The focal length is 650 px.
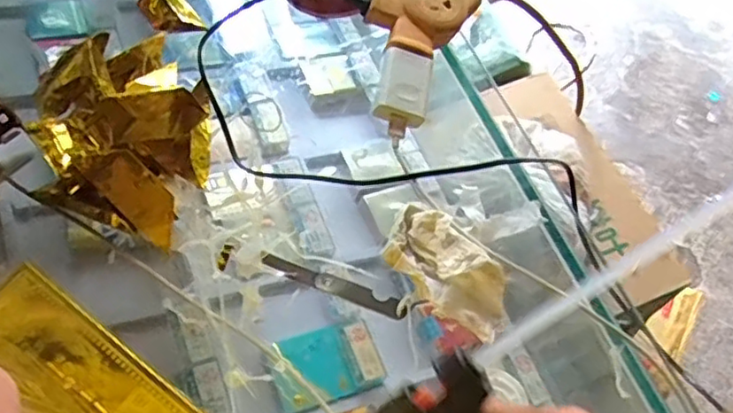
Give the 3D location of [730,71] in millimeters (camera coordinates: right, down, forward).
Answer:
(841, -312, 1492)

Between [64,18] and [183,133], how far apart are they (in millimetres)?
326

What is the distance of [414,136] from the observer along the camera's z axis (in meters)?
0.731

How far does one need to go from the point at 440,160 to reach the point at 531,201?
25.4cm

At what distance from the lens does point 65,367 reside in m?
0.416

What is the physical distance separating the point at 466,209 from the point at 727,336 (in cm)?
102.0

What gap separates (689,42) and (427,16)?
1234mm

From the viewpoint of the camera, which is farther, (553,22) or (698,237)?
(553,22)

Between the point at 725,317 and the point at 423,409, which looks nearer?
the point at 423,409

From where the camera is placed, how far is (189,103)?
48.8cm

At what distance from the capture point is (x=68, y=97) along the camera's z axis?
52.9 centimetres

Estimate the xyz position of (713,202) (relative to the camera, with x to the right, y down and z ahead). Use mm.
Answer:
(730, -8, 1357)

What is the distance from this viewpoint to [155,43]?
549 millimetres

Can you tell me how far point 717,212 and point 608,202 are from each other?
0.777 meters

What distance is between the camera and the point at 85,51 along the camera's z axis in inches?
20.64

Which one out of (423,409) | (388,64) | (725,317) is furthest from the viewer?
(725,317)

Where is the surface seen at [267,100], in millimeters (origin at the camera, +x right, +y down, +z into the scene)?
(-108, -116, 710)

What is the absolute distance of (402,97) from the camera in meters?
0.494

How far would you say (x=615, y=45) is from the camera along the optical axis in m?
1.556

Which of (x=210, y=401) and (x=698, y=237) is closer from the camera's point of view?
(x=210, y=401)

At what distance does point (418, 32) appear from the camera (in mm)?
518

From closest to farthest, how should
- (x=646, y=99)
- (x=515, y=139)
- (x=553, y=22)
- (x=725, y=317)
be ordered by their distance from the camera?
1. (x=515, y=139)
2. (x=725, y=317)
3. (x=646, y=99)
4. (x=553, y=22)

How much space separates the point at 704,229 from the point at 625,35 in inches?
20.48
